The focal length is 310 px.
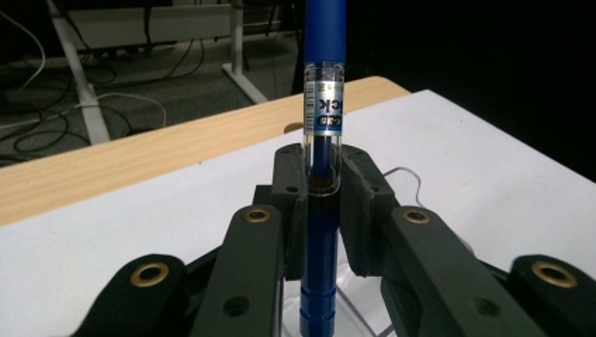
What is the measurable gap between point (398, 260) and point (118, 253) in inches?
8.82

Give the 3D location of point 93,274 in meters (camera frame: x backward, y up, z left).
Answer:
(-0.212, -0.074, 0.144)

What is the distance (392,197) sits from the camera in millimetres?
82

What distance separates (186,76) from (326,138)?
177.1 cm

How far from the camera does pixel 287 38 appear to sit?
2.259m

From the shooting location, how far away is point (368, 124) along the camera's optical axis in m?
0.399

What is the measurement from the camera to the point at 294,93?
1469 millimetres

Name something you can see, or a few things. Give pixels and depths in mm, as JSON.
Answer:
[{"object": "pen", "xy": [324, 106], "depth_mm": 97}]

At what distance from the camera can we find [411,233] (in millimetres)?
68

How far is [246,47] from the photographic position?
2051 millimetres

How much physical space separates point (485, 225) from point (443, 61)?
0.763m

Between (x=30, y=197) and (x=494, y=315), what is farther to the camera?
(x=30, y=197)

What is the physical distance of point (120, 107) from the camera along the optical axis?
1405 millimetres

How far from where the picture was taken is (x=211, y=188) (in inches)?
11.19

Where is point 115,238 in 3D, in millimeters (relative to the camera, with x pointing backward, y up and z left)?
(-235, -54, 141)

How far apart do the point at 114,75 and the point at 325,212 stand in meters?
1.852

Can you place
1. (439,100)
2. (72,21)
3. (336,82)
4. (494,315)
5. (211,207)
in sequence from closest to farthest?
(494,315) → (336,82) → (211,207) → (439,100) → (72,21)

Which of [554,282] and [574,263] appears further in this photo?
[574,263]
